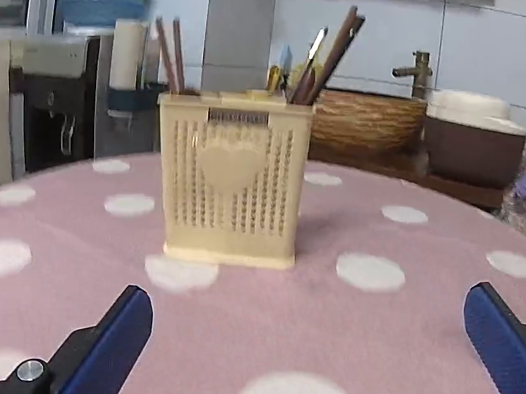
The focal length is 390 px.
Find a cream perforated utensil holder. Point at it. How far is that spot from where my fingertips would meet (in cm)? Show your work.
Where the fingertips would meet: pixel (311, 283), depth ≈ 12.9 cm
Cream perforated utensil holder: pixel (234, 154), depth ≈ 33.9 cm
Forward = object depth - fingertip depth = 33.9 - 12.9 = 21.0 cm
Right of the fingertips ≈ -6.5 cm
Down from the fingertips ≈ -5.5 cm
Total distance = sqrt(forward^2 + right^2 + down^2) = sqrt(21.0^2 + (-6.5)^2 + (-5.5)^2) = 22.7 cm
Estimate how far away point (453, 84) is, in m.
1.17
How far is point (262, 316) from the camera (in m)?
0.29
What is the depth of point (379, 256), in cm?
42.0
